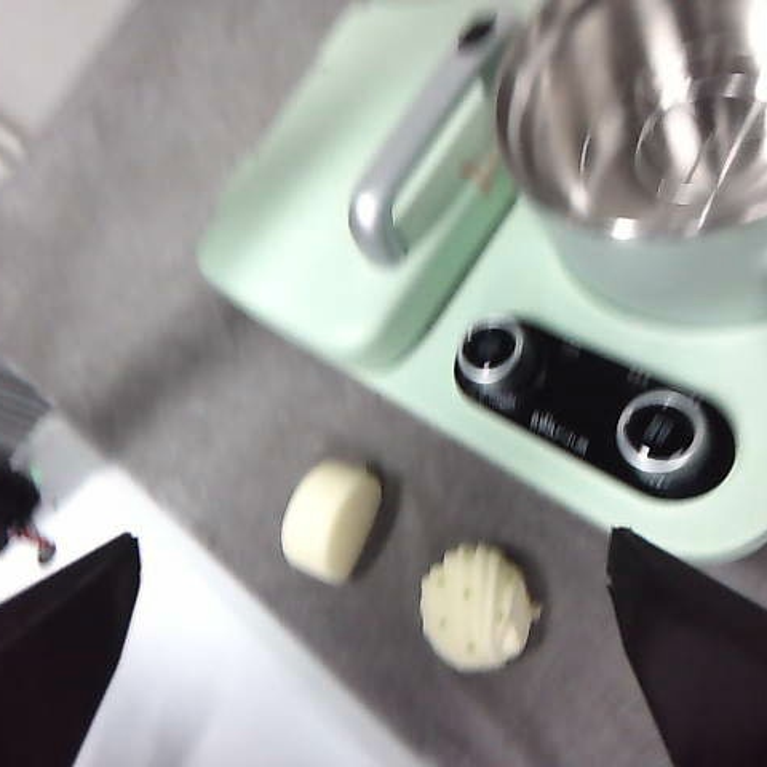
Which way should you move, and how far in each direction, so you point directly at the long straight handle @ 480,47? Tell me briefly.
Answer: 5.0 centimetres to the right and 9.6 centimetres up, roughly.
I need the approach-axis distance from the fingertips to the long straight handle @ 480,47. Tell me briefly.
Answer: Looks like 27.3 centimetres.
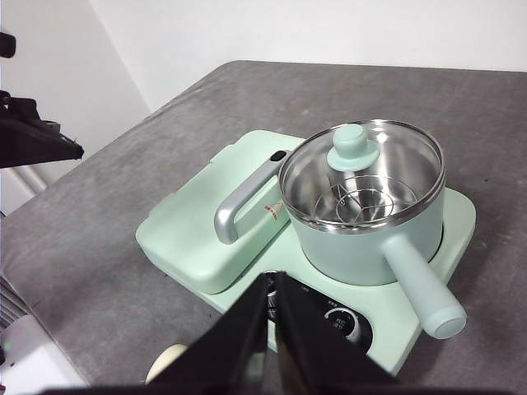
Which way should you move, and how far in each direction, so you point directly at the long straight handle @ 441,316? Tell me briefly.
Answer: 11.9 centimetres to the right and 10.0 centimetres down, roughly.
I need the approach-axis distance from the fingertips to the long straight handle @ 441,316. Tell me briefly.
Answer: Looks like 10.7 centimetres.
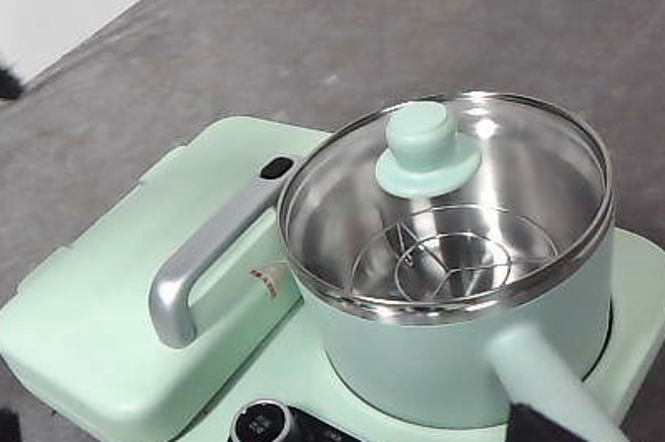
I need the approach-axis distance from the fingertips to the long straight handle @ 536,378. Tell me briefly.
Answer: Looks like 16.1 centimetres.
